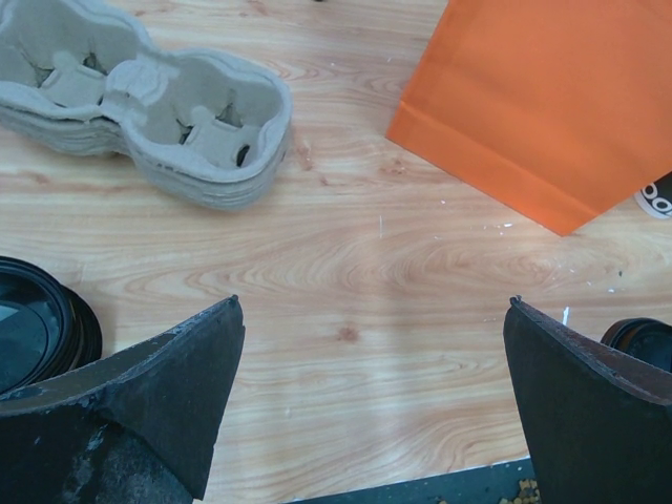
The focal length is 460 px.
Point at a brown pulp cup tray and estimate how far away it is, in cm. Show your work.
Location: (59, 63)
Endpoints: (95, 153), (144, 30)
Apparent size = √((144 - 95)² + (153 - 30)²) = 132 px
True size ≈ 9.6 cm
Depth = focal length × true size / apparent size = 460 × 9.6 / 132 = 33.5 cm
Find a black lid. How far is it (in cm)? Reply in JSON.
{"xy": [646, 338], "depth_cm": 30.2}
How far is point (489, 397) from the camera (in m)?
0.385
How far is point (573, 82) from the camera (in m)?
0.321
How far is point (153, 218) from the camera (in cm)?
36.4
